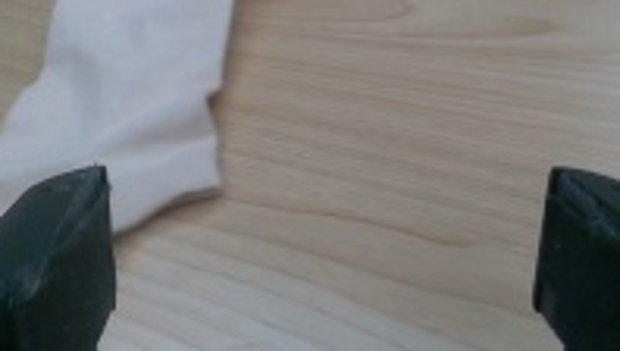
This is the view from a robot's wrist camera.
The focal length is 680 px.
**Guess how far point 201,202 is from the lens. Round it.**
I'd estimate 21 cm.

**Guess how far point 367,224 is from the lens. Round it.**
I'd estimate 19 cm.

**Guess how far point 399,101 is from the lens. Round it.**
I'd estimate 22 cm.

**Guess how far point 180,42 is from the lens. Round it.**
I'd estimate 26 cm.

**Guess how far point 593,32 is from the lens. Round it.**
I'd estimate 23 cm.

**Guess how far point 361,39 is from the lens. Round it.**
I'd estimate 25 cm.

